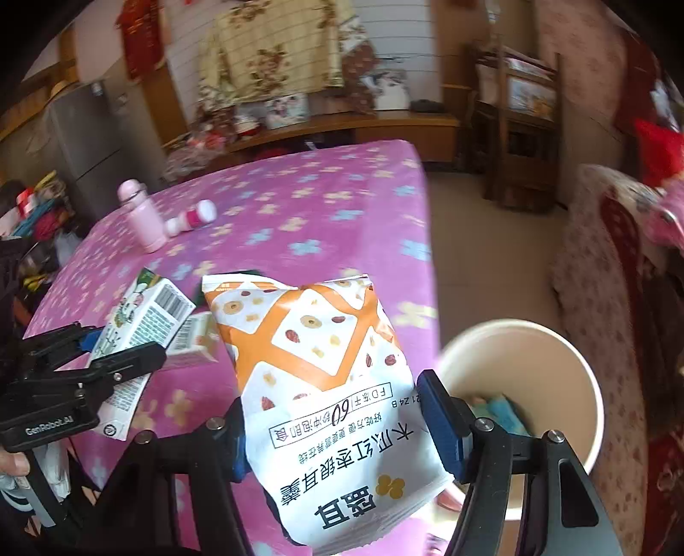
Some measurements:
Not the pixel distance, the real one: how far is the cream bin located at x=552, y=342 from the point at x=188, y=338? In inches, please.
approximately 18.2 in
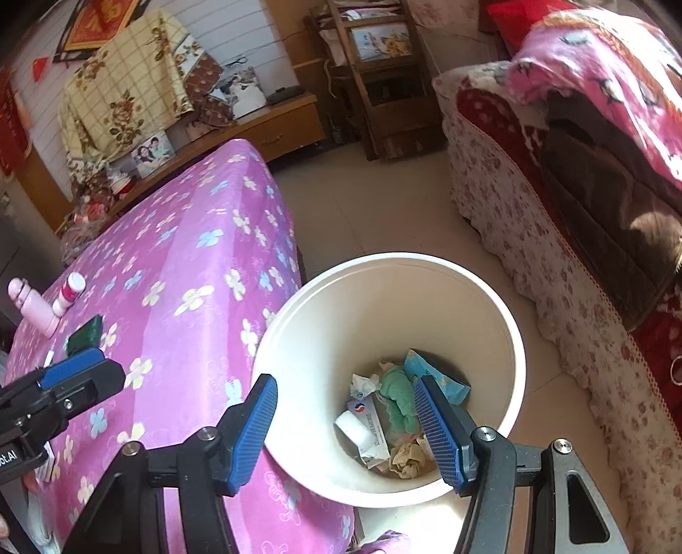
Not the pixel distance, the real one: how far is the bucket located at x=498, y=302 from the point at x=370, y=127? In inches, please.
approximately 45.3 in
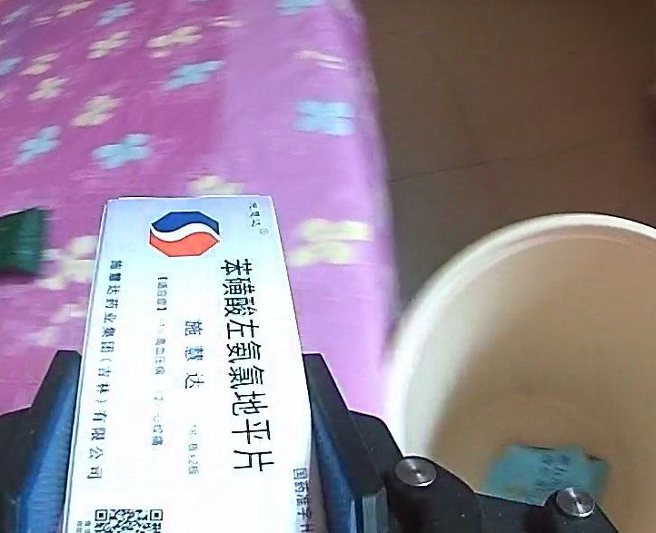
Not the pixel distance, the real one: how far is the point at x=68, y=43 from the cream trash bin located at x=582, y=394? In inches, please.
approximately 24.5 in
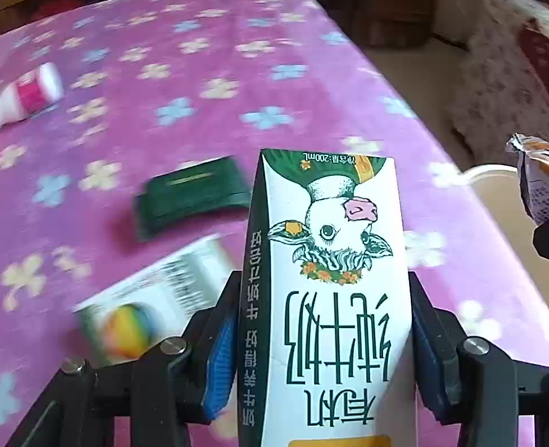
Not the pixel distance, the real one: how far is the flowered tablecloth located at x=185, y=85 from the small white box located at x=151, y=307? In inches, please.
approximately 10.2 in
